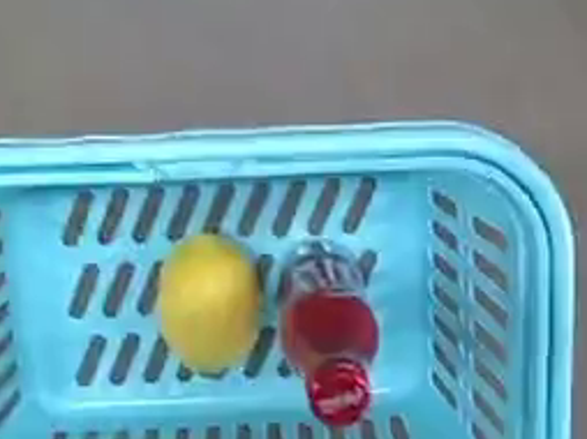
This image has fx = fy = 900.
Question: Give an estimate of the overall length of the yellow fruit near (209, 278). Roughly is fine.
Answer: 0.08 meters

